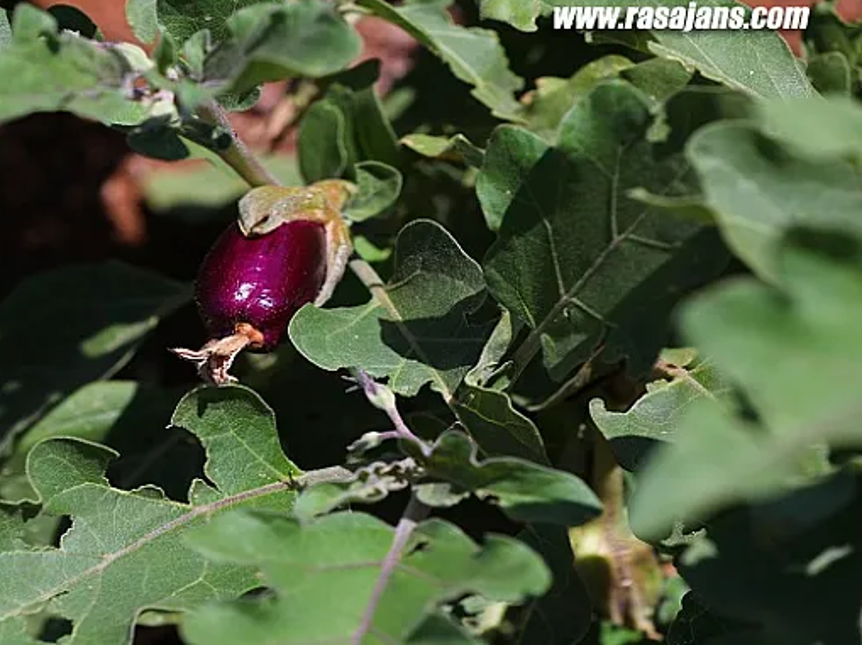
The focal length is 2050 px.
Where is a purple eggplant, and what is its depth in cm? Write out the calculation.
Position in the image: (256, 290)
Opposite edges: (197, 363), (312, 220)
Apparent span = √((312 - 197)² + (363 - 220)²) = 184 px
Real span ≈ 6.0 cm
Distance = focal length · real span / apparent span = 2050 · 6.0 / 184 = 66.8 cm
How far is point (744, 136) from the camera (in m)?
0.503
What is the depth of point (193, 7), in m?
0.683
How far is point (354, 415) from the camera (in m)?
0.782
